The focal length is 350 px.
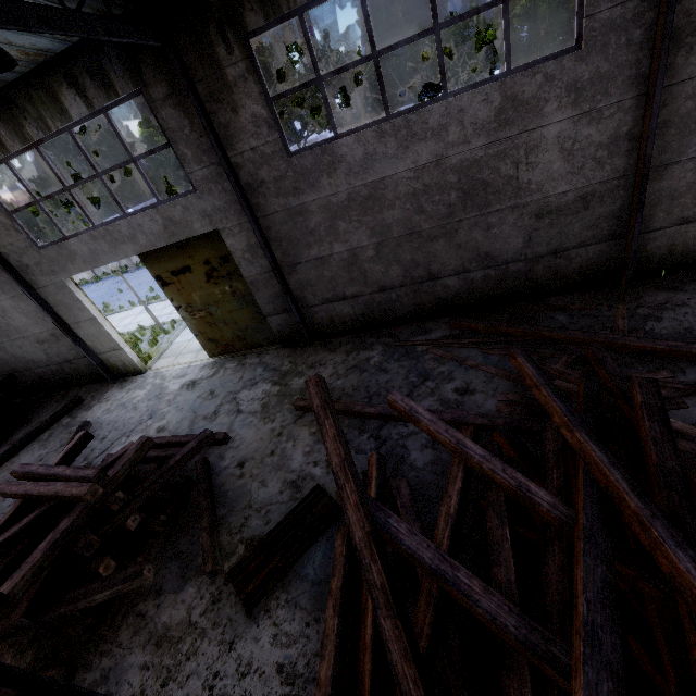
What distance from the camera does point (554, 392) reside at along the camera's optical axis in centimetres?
493

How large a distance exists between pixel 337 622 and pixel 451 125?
834 centimetres

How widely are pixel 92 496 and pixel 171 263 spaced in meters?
6.44

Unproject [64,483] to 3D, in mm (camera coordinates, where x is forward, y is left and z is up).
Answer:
(5848, 4760, -2275)

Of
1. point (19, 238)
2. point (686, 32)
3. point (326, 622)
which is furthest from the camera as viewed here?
point (19, 238)

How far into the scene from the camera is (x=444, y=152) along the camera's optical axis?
7066 mm

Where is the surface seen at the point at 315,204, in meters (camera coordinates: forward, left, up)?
(8.05, 0.74, 3.31)

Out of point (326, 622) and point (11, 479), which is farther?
point (11, 479)

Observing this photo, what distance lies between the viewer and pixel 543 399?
16.4 feet

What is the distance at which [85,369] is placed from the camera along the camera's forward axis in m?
12.9

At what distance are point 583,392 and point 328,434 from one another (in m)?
3.96

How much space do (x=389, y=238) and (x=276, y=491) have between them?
20.0 ft

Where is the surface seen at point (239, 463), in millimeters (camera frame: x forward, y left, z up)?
(7598, 2362, -2529)

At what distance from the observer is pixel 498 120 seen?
260 inches

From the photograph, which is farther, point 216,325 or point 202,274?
point 216,325

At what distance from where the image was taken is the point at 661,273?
7.94 m

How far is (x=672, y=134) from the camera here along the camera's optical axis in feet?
21.0

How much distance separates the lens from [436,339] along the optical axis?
866 centimetres

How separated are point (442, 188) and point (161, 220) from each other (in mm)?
6878

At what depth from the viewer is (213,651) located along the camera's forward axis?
193 inches

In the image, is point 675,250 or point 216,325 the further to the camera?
point 216,325

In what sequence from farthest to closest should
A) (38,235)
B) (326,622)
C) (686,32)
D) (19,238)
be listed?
(38,235) > (19,238) > (686,32) > (326,622)

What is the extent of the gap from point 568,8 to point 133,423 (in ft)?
98.1
